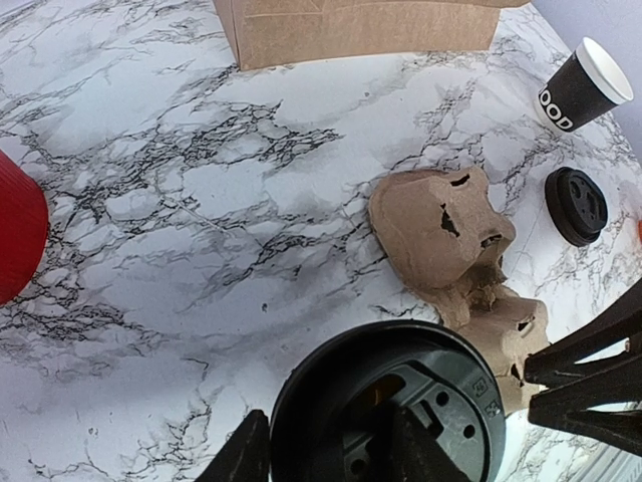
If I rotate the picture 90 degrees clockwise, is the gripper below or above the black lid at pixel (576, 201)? Above
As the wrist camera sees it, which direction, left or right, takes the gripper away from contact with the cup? Left
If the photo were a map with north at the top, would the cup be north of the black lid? Yes
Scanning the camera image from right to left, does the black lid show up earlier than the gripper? Yes
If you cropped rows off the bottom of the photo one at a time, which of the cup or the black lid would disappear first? The black lid
